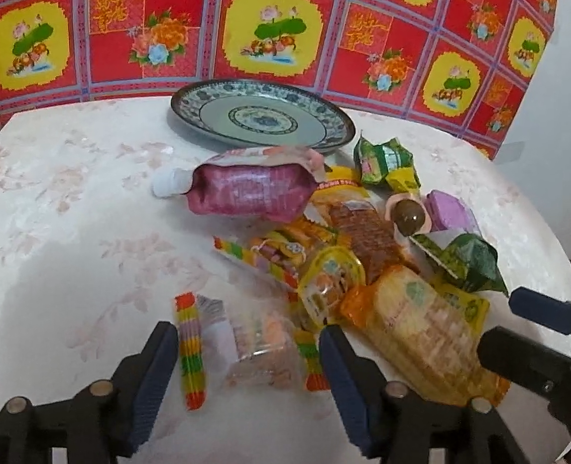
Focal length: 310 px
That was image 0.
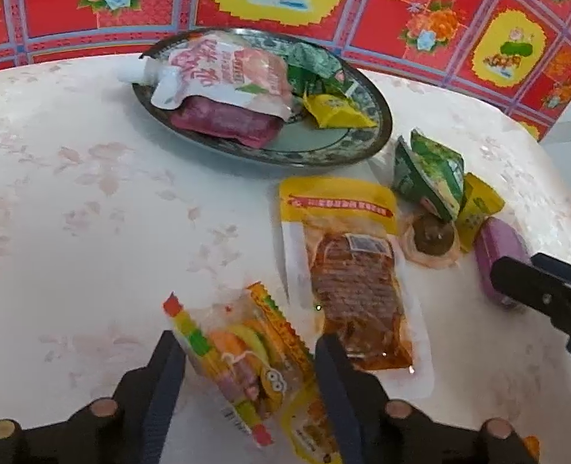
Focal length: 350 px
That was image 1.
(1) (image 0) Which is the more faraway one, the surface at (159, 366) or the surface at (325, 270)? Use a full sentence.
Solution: Between the surface at (159, 366) and the surface at (325, 270), the object deeper in the scene is the surface at (325, 270).
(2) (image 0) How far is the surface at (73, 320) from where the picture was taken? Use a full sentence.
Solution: Along the camera's viewing axis, the surface at (73, 320) is 0.110 meters out.
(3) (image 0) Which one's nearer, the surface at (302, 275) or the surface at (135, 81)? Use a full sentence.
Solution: The surface at (302, 275) and the surface at (135, 81) differ in depth, and the closer of them is the surface at (302, 275).
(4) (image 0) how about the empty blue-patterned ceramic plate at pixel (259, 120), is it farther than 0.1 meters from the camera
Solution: yep
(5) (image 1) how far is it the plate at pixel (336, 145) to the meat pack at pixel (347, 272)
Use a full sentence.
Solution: From the plate at pixel (336, 145) to the meat pack at pixel (347, 272) it is 0.091 meters.
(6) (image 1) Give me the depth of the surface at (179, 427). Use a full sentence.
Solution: Measured from the camera, the surface at (179, 427) is 0.108 meters away.
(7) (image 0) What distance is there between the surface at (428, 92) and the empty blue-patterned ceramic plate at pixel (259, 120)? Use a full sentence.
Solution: The distance from the surface at (428, 92) to the empty blue-patterned ceramic plate at pixel (259, 120) is 0.297 meters.
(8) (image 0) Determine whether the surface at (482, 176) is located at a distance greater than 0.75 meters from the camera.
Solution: nope
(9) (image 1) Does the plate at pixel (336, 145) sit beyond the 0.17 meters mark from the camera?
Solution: yep
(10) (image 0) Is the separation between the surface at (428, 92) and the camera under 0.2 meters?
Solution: nope
